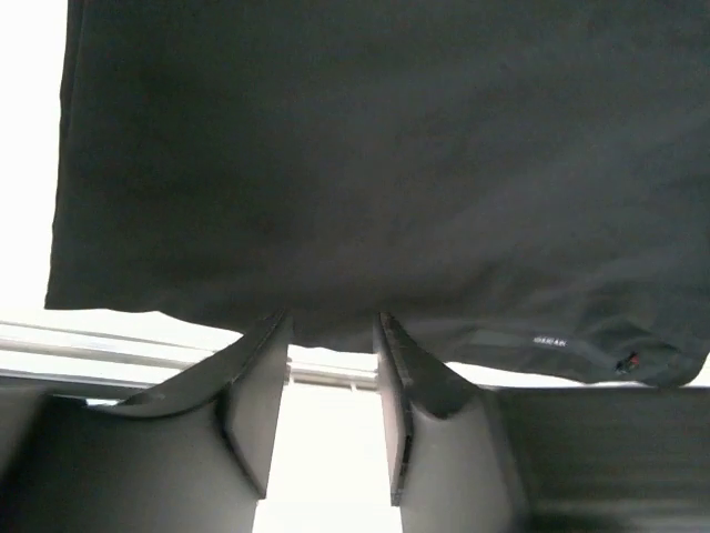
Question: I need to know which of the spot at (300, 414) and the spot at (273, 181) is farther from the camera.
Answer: spot at (300, 414)

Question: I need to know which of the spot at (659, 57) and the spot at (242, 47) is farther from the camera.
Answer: spot at (659, 57)

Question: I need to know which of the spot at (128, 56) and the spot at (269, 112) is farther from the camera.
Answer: spot at (269, 112)

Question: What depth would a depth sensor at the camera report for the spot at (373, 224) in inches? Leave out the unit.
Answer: 8.6

